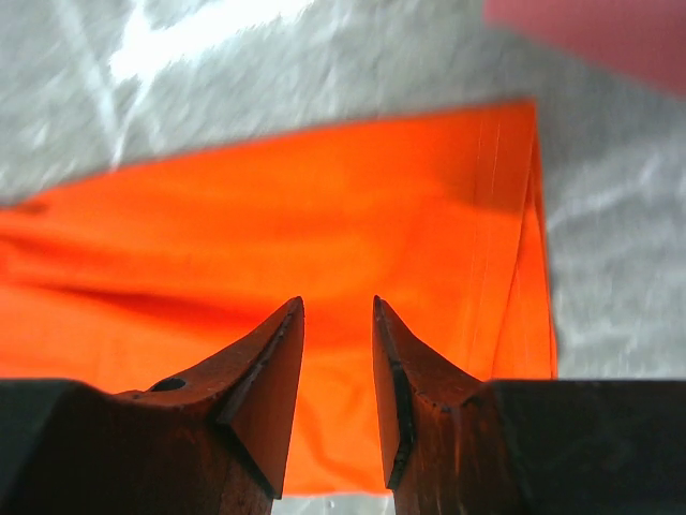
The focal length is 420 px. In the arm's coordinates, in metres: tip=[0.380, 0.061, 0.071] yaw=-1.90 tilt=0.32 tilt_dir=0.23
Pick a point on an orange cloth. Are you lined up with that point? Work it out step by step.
Orange cloth: at (136, 268)
Spot straight below the gripper: (361, 229)
Gap right in the image ≈ -0.120 m
Gap up in the image ≈ -0.032 m
Image right, in the arm's axes = (cos(yaw), sin(yaw)) = (cos(-1.90), sin(-1.90)) = (-0.323, -0.946)
Image up, in the arm's axes = (-sin(yaw), cos(yaw)) = (0.946, -0.323)
Move = gap right × image right + gap up × image up = -0.120 × (-0.323, -0.946) + (-0.032) × (0.946, -0.323) = (0.008, 0.124) m
Target = tip + move = (0.380, 0.061) + (0.008, 0.124) = (0.388, 0.185) m
Distance to move = √(0.008² + 0.124²) = 0.124 m
Lined up (within 0.02 m)? 0.124 ≥ 0.02, so no
